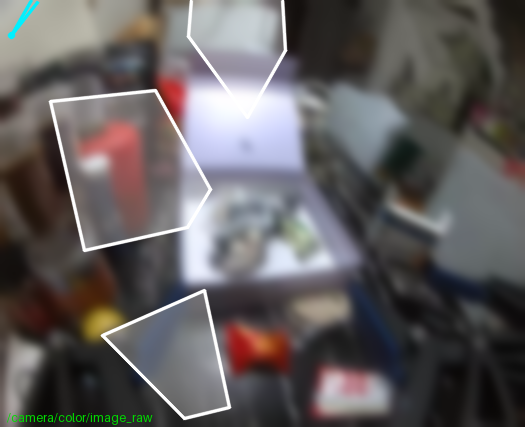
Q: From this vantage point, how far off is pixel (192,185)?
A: about 40.0 centimeters
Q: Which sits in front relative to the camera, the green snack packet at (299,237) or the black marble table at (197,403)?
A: the black marble table
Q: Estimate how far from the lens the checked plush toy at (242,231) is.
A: about 29.2 centimeters
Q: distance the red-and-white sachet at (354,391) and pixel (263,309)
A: about 15.2 centimeters
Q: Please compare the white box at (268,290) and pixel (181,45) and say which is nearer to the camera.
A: the white box at (268,290)
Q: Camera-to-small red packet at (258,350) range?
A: about 20.8 centimeters
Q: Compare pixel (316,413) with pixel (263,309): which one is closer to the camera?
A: pixel (316,413)
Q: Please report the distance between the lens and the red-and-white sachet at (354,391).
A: about 19.6 centimeters
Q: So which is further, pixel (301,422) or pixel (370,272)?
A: pixel (370,272)
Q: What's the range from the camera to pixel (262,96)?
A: about 44.5 centimeters
